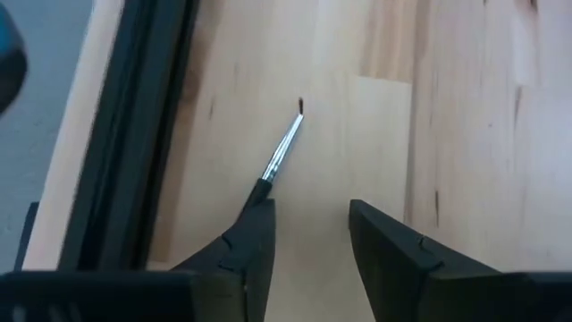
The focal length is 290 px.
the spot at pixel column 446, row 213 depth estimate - 10.8 centimeters
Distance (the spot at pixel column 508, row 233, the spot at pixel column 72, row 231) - 15.0 centimeters
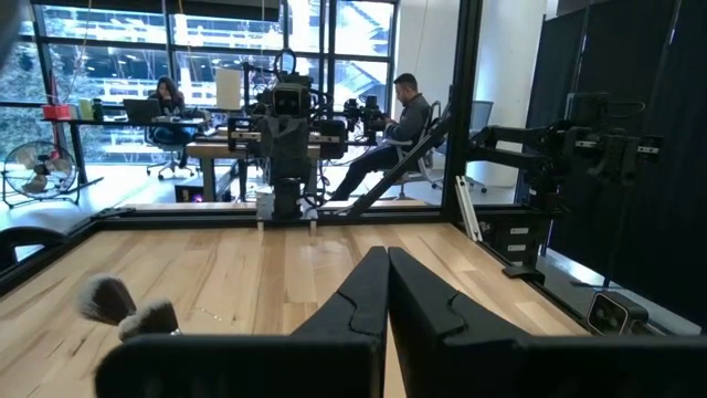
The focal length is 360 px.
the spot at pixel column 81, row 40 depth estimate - 374.5 centimeters
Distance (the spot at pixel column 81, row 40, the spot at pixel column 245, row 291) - 463.7 centimeters
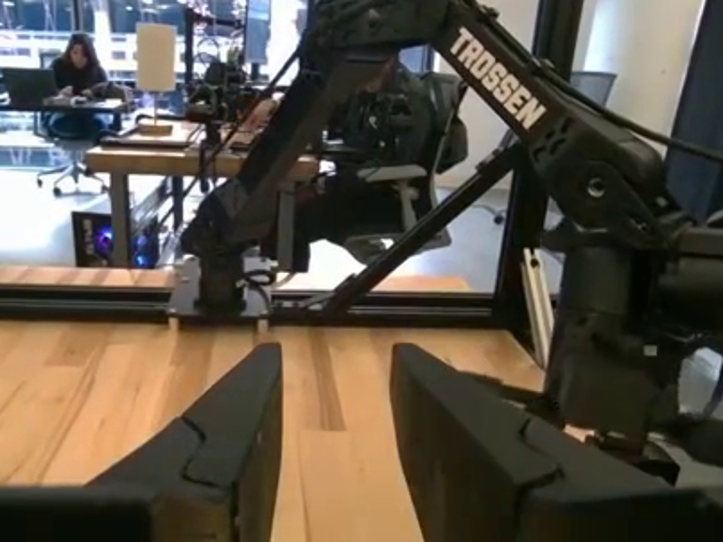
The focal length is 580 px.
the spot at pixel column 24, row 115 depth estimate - 359.0 centimeters
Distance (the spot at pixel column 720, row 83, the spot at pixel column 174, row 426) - 310.5 centimeters
